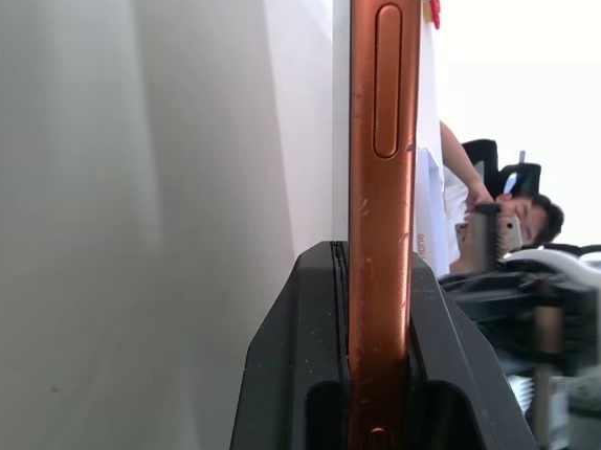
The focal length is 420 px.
Locate a phone with one point.
=> 381,176
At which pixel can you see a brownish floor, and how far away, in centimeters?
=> No brownish floor in view, so I can't say.
